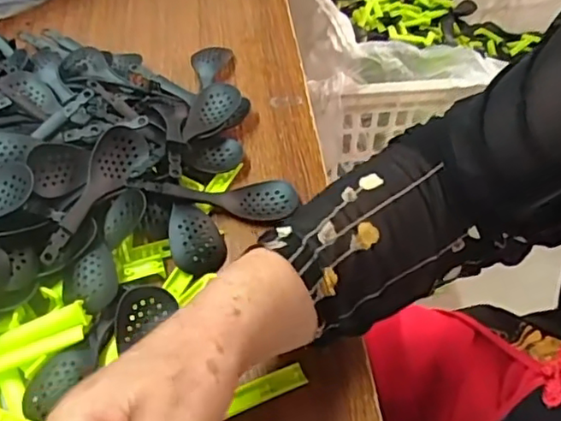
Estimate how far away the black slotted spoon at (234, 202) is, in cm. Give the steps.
Opposite edges: (128, 185), (293, 186)
Real size across the view ≈ 12.6 cm
Size in pixels = √((293 − 128)² + (186 − 185)²) = 165 px
Focal length ≈ 590 px
Distance = focal length × real size ÷ size in pixels = 590 × 12.6 ÷ 165 = 45.1 cm
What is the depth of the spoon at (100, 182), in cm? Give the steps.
Opposite edges: (149, 143), (40, 257)
Real size across the view ≈ 11.6 cm
Size in pixels = √((149 − 40)² + (257 − 143)²) = 158 px
Distance = focal length × real size ÷ size in pixels = 590 × 11.6 ÷ 158 = 43.3 cm
